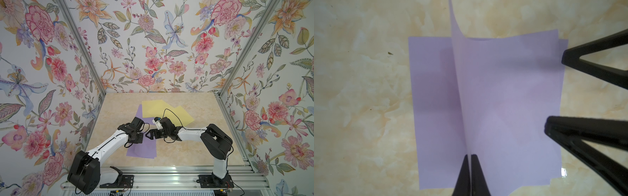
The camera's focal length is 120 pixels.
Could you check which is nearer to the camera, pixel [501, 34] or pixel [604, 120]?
Between pixel [501, 34] and pixel [604, 120], the one more in the foreground is pixel [604, 120].
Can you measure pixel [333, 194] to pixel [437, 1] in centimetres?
The actual distance between pixel [333, 194] and pixel [437, 1] is close to 28.8 cm.
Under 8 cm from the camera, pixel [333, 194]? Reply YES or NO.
NO
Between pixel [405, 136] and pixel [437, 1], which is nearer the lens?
Of the two, pixel [437, 1] and pixel [405, 136], the one nearest the camera is pixel [437, 1].
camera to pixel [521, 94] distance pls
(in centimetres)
The depth at pixel [521, 94] is 15.8 cm.
